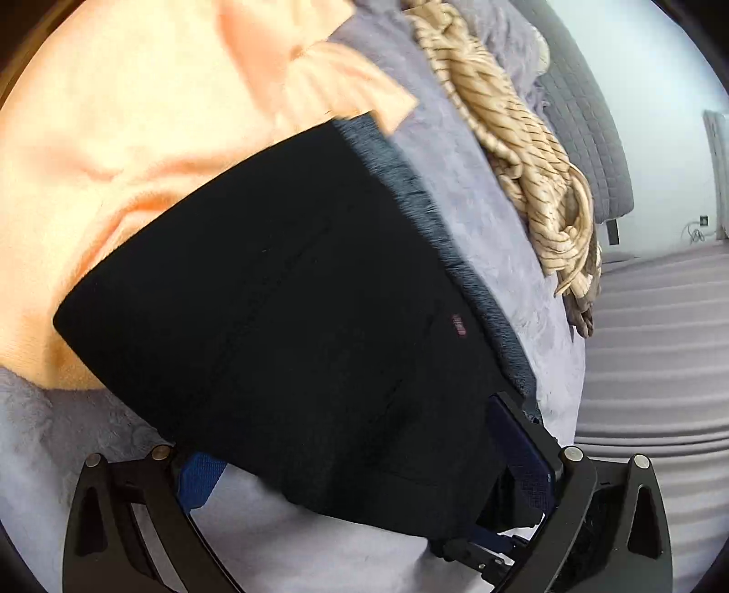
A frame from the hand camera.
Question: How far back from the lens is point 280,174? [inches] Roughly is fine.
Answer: 5 in.

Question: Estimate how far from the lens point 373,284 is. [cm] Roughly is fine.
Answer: 14 cm.

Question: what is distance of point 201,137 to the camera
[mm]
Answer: 91 mm.

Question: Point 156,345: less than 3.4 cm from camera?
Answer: No.

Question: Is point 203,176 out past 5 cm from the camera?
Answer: Yes.

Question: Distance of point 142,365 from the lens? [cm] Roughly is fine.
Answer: 7 cm.

